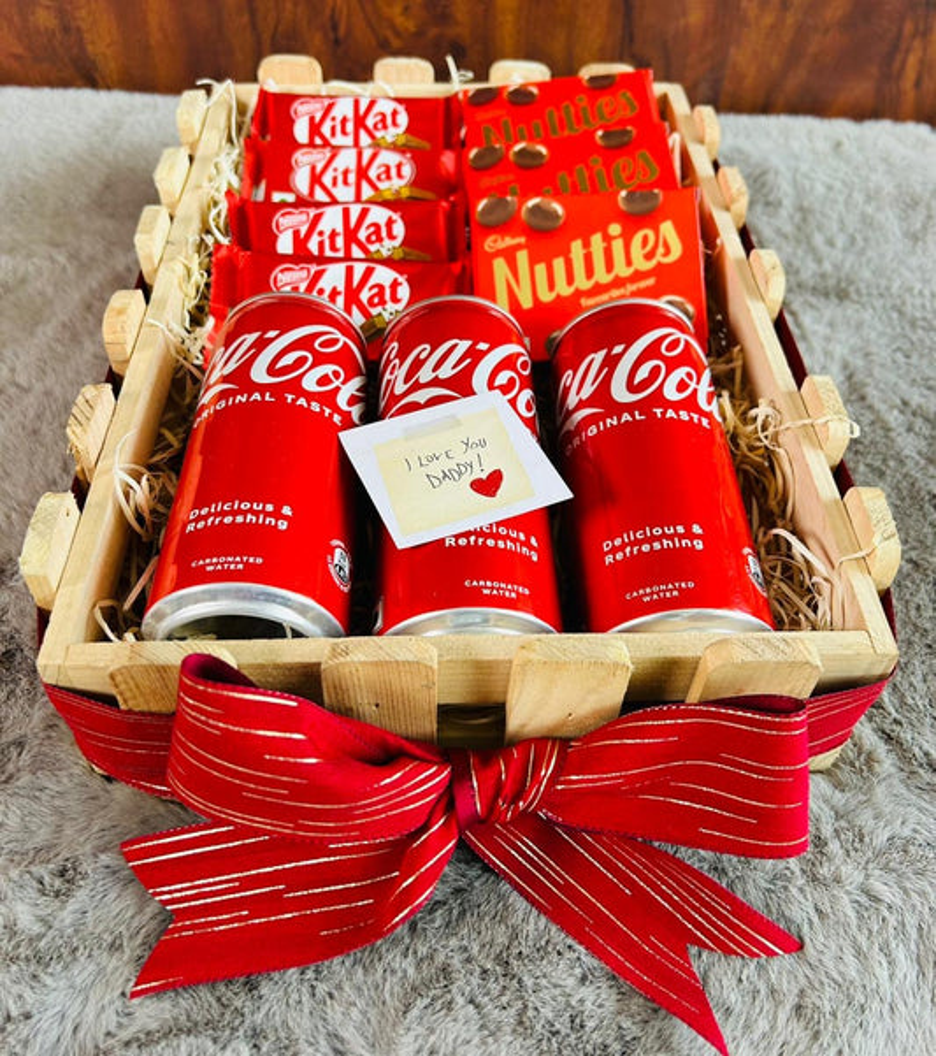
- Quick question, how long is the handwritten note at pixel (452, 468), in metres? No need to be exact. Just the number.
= 0.06
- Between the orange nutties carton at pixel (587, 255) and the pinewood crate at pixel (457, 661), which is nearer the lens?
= pinewood crate
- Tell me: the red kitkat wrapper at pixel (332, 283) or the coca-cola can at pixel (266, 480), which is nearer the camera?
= coca-cola can
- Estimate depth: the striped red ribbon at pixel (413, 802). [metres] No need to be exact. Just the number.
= 0.47
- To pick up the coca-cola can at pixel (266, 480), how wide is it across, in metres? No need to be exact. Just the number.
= 0.05
